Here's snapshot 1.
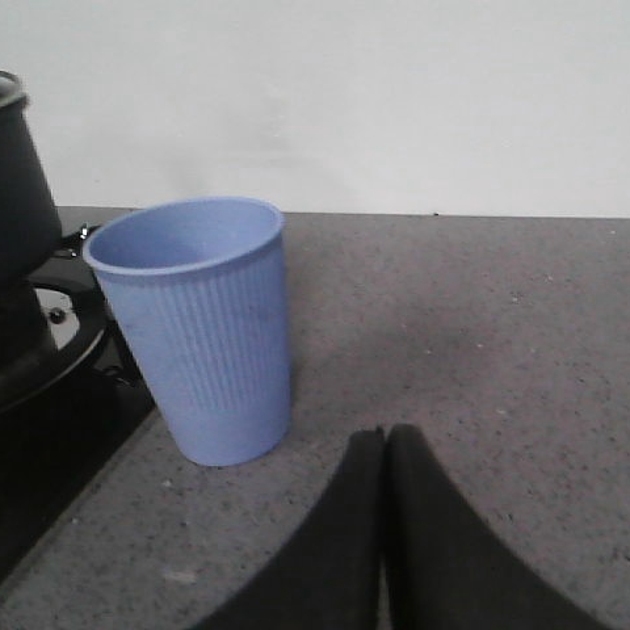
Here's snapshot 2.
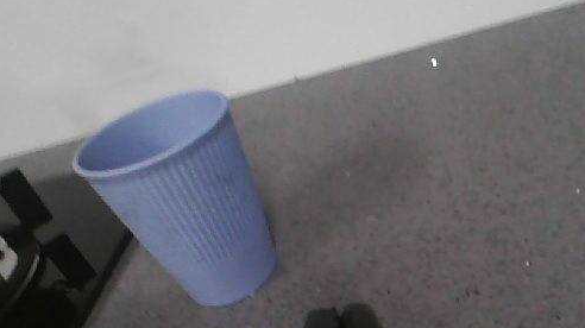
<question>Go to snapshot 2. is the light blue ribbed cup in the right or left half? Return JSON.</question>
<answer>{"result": "left"}</answer>
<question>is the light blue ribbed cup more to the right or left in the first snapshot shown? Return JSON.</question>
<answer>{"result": "left"}</answer>
